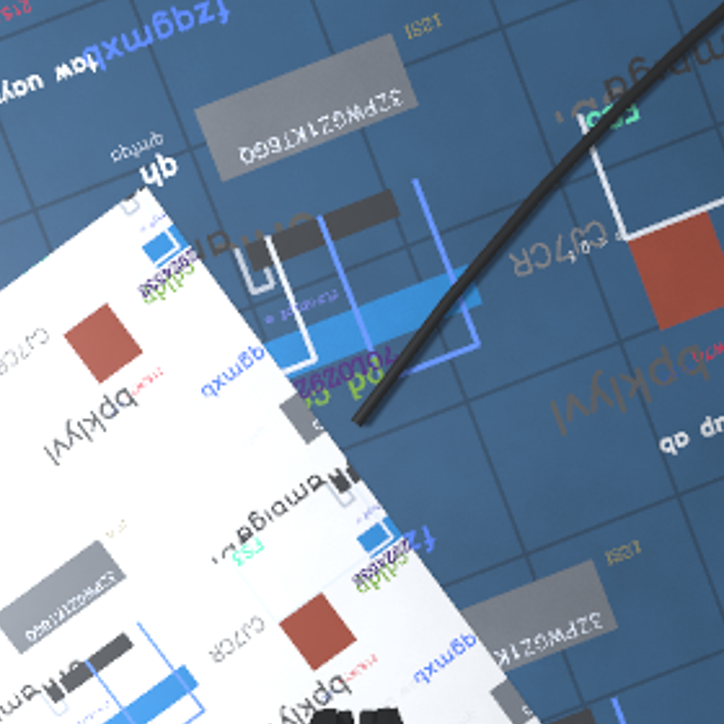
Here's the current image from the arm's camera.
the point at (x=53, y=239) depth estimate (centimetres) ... 35.2
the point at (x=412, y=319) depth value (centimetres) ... 34.4
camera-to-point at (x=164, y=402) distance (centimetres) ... 34.5
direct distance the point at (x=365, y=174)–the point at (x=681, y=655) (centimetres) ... 18.9
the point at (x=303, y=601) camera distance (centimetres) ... 33.7
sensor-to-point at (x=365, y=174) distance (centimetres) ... 34.9
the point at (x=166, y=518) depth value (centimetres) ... 34.2
